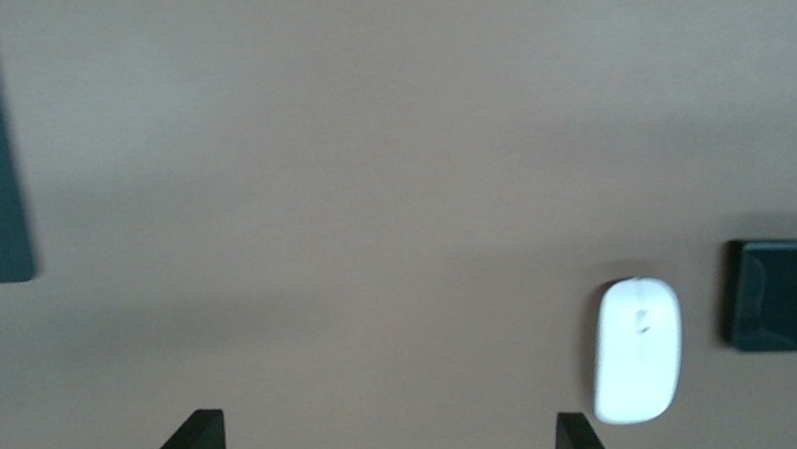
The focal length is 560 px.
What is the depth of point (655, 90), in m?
0.386
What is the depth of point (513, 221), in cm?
40.0
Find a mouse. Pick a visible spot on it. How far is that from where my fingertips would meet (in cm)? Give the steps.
Where the fingertips would meet: at (390, 442), depth ≈ 16.4 cm
Mouse: at (638, 349), depth ≈ 40.3 cm
Forward = object depth − fingertip depth = 40.3 − 16.4 = 23.9 cm
Right of the fingertips ≈ 16.3 cm
Down from the fingertips ≈ 2.4 cm
Total distance = √(forward² + right² + down²) = √(23.9² + 16.3² + 2.4²) = 29.0 cm
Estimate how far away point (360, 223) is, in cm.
39.4
